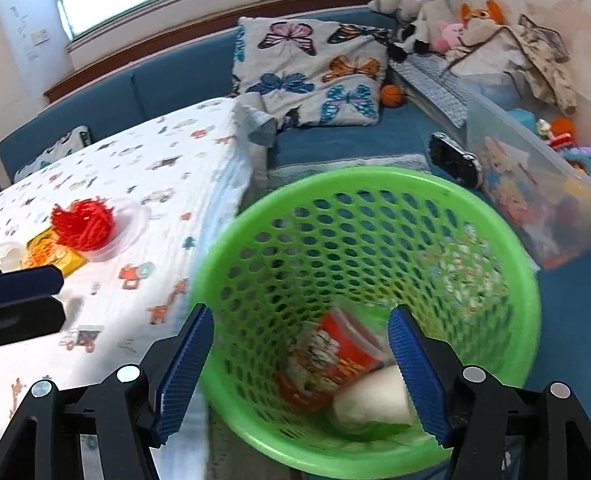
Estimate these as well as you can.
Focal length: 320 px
How far do you reckon the surface at <445, 426> is from the cloth-covered table at <173, 161>?
Around 0.457 metres.
I need the actual distance from the white cup at <372, 400> to the butterfly pillow at <313, 74>, not the on-screen one.
Around 1.061 metres.
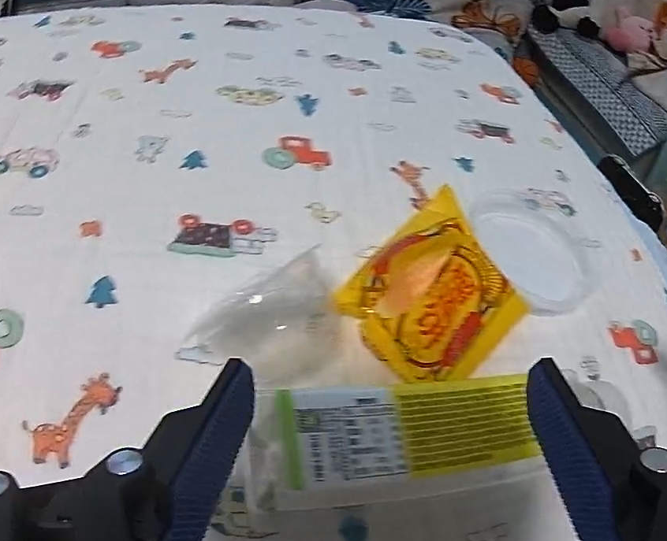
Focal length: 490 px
How far do you reckon the surface at <549, 178> is from the desk at <73, 179>?
Around 0.347 metres.
I need the actual distance from the bottle at <396, 443> to the surface at <223, 75>, not the on-screen one.
Around 0.321 metres.
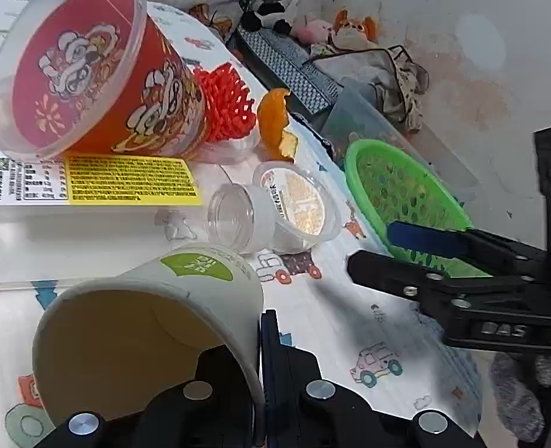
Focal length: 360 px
How far do you reckon the paper cup at <146, 329> is from the surface at <338, 440>?
Around 0.098 metres.
I need the actual distance from the surface at <284, 249> to the surface at <98, 322>, not the on-screen one.
Around 0.147 metres.
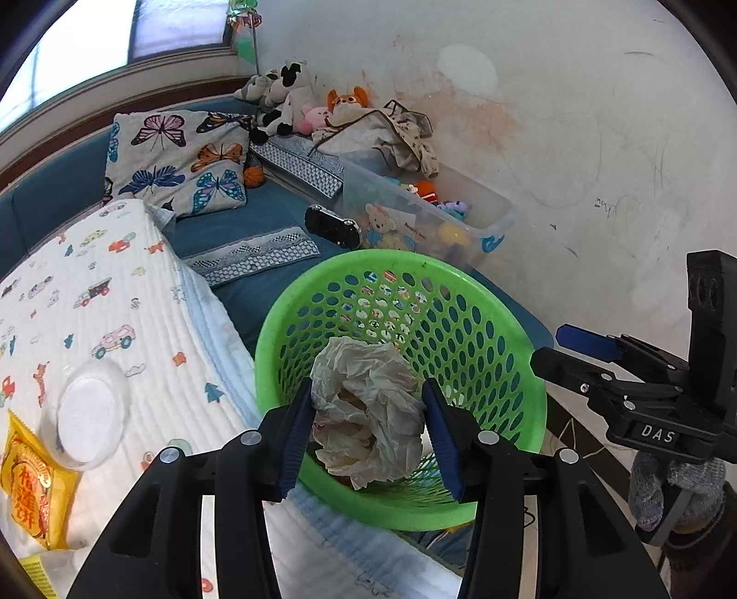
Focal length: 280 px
How far do you reckon the black toy car at <332, 224> is from the white quilt at <138, 323>?
Around 0.631 metres.
I need the actual distance from the surface at <499, 322> to the surface at <500, 394>, not the on-screen one.
Around 0.081 metres.
